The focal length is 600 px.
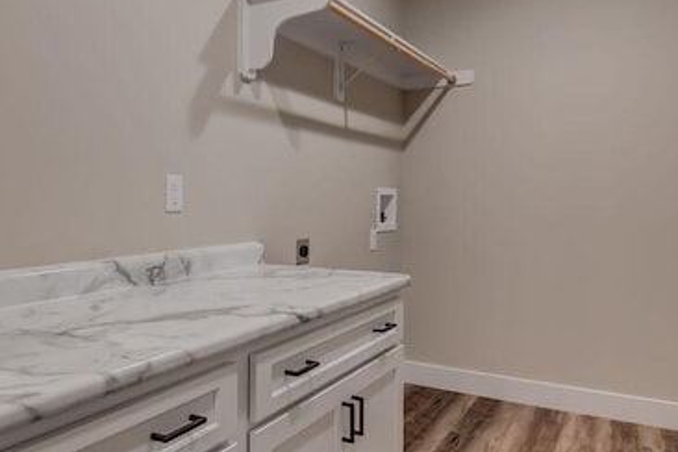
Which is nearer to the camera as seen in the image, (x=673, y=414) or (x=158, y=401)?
(x=158, y=401)

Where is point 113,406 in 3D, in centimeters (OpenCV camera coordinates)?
(-32, 26, 85)

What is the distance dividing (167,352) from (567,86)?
271 cm

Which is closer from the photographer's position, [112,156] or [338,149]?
[112,156]

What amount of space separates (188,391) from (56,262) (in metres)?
0.61

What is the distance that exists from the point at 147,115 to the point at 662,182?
2393mm

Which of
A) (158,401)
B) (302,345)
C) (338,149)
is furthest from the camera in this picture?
(338,149)

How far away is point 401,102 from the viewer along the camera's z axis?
3.40 meters

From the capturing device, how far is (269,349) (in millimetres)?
1227

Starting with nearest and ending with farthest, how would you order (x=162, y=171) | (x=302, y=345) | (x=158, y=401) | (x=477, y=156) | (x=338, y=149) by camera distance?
(x=158, y=401)
(x=302, y=345)
(x=162, y=171)
(x=338, y=149)
(x=477, y=156)

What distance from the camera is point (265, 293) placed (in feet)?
4.97

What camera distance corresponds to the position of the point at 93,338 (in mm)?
1022

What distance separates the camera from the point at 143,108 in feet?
5.34

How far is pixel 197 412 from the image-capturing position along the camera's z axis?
1037 mm

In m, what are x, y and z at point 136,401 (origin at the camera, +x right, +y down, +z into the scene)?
(-0.30, 0.26, 0.89)

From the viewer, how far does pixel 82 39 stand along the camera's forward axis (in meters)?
1.44

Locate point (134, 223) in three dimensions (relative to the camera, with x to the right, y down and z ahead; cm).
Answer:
(-56, -1, 162)

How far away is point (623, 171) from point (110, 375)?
276 centimetres

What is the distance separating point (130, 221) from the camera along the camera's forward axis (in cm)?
160

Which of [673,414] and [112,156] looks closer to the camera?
[112,156]

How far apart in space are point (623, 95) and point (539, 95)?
374 mm

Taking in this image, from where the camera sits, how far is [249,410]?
1179mm

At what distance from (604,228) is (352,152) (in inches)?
50.4
